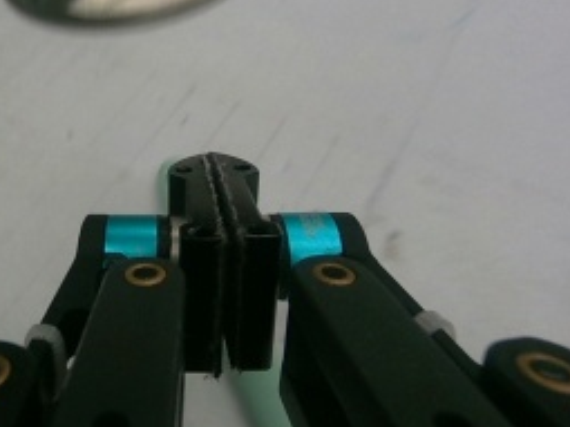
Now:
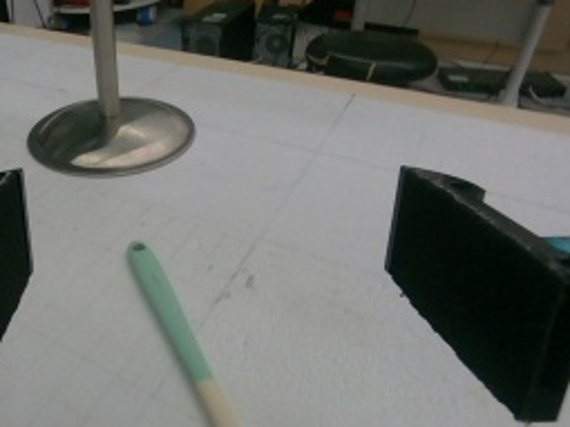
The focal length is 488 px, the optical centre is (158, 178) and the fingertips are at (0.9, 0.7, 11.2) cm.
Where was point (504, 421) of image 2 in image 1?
out of view
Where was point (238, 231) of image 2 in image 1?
[360, 131]
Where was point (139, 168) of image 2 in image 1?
[177, 12]
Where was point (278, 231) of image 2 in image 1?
[437, 129]
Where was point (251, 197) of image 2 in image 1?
[379, 59]
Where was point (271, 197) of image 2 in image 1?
[417, 57]
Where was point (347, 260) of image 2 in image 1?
out of view
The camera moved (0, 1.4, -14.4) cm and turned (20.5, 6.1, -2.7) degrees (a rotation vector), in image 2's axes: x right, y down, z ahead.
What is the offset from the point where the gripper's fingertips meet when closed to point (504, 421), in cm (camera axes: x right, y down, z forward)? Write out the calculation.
Match in image 1: out of view, so can't triangulate
Estimated depth ≈ 20.5 cm
Right of the camera ≈ 14.7 cm
Down from the camera ≈ 10.4 cm
From the fingertips = (right, down, depth) - fingertips = (14.7, 10.4, 20.5) - (0.9, 0.7, 11.2) = (13.8, 9.7, 9.3) cm
Between the fingers? no
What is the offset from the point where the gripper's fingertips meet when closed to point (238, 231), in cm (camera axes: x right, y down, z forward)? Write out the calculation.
Match in image 1: (360, 131)
Lens distortion: small
Without the rotation = (360, 131) rotated by (-20.5, -6.1, 2.7) degrees = (304, 316)
Disparity in y = 316 - 231 = 85 px
Pixels from centre = 316 - 178 = 138 px
Depth = (focal length * move down - pixels from centre * move ahead) / disparity = (488 * 1.4 - 138 * (-14.4)) / 85 = (683.2 - (-1987.2)) / 85 = 2670.4 / 85 = 31.4 cm
Right of the camera = (x - centre x) * depth / focal length = (238 - 158) * 31.4 / 488 = 5.1 cm
Down from the camera = (y - centre y) * depth / focal length = (231 - 178) * 31.4 / 488 = 3.4 cm
From the fingertips = (right, down, depth) - fingertips = (5.1, 3.4, 31.4) - (0.9, 0.7, 11.2) = (4.2, 2.7, 20.2) cm
Between the fingers? no
